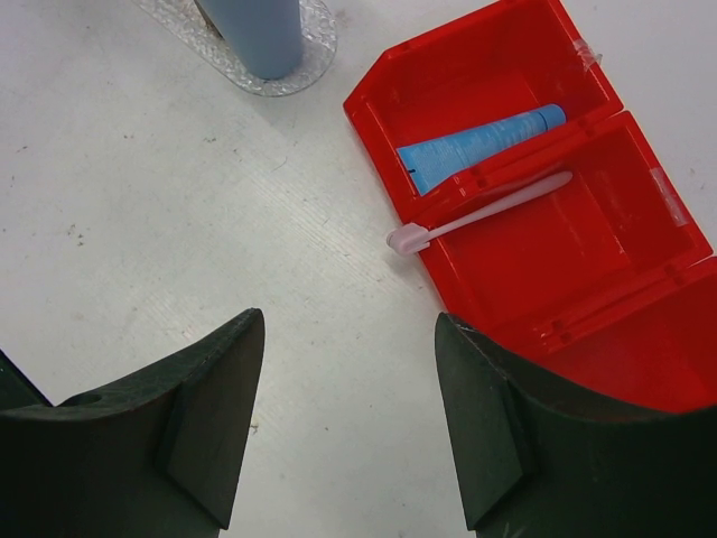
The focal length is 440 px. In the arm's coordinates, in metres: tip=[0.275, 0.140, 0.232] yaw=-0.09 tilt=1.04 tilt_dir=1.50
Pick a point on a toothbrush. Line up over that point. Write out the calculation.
Toothbrush: at (411, 238)
Spot straight below the gripper: (360, 336)
Gap right in the image ~ 0.041 m
Gap up in the image ~ 0.071 m
Image right, in the arm's axes = (cos(yaw), sin(yaw)) = (cos(-0.09), sin(-0.09)) = (0.996, -0.090)
Image up, in the arm's axes = (-sin(yaw), cos(yaw)) = (0.090, 0.996)
Move = gap right * image right + gap up * image up = 0.041 * (0.996, -0.090) + 0.071 * (0.090, 0.996) = (0.047, 0.067) m
New position = tip + move = (0.275, 0.140) + (0.047, 0.067) = (0.322, 0.207) m
Length of the move = sqrt(0.047**2 + 0.067**2) = 0.082 m
Lined up already (within 0.02 m)? 0.082 >= 0.02, so no
